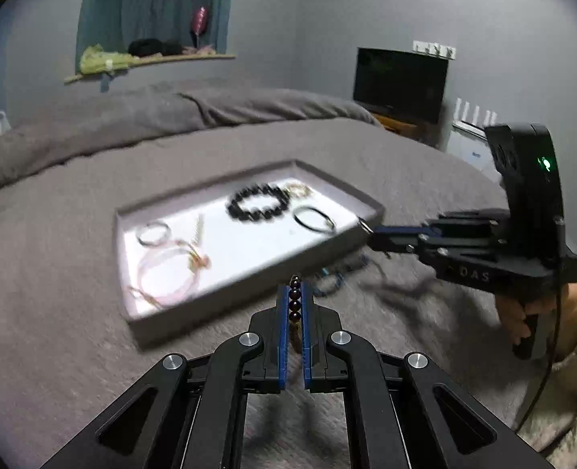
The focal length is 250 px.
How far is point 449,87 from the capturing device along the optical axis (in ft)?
3.717

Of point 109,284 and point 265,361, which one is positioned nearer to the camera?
point 265,361

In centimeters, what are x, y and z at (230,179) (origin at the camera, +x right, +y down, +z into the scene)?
(-8.5, -8.0, 35.0)

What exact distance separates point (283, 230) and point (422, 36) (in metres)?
1.848

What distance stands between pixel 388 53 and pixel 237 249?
5.652 feet

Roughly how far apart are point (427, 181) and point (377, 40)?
5.686ft

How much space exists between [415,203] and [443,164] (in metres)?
0.335

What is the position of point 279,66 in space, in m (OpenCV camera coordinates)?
(-0.105, -1.774, 2.196)

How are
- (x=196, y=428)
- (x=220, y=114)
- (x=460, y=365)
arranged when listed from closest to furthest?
1. (x=196, y=428)
2. (x=460, y=365)
3. (x=220, y=114)

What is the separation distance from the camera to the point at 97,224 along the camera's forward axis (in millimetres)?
284

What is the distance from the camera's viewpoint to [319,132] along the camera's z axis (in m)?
0.701

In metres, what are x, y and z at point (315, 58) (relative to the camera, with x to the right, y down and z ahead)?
(0.247, -1.710, 1.967)

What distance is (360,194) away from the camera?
31.6cm

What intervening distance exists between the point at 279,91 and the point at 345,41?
4.837 ft

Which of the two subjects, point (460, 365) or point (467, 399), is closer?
point (467, 399)

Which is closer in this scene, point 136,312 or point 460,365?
point 460,365

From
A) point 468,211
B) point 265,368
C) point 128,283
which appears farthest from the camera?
point 128,283

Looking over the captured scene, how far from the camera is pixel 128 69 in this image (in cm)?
141.1

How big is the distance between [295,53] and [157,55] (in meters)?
1.419

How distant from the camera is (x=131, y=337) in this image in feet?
0.549

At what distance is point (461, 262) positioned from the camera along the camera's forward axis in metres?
0.123

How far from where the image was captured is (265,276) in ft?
0.669

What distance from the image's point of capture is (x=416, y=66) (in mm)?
1127
